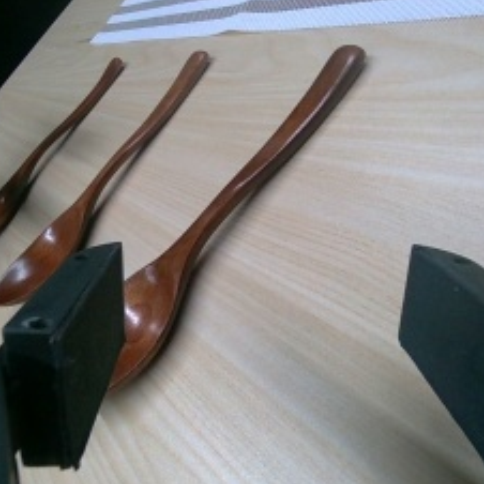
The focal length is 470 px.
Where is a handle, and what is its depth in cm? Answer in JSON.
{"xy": [324, 95], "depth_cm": 18.7}
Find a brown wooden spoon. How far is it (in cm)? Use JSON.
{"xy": [56, 245], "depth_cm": 24.4}
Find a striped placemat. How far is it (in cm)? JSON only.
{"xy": [170, 9], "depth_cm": 36.6}
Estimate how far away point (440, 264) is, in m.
0.084
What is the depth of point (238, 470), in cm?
13.3
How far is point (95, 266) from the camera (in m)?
0.089
